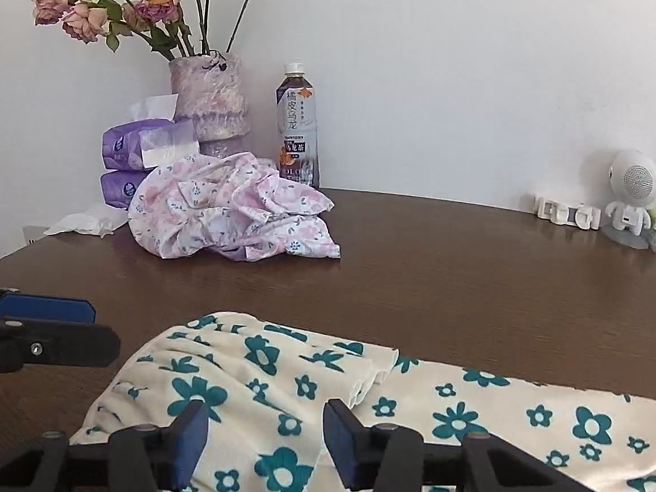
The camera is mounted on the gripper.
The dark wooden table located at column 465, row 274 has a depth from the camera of 38.2 cm.
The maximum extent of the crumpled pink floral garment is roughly 26.0 cm.
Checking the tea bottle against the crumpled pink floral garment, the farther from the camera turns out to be the tea bottle.
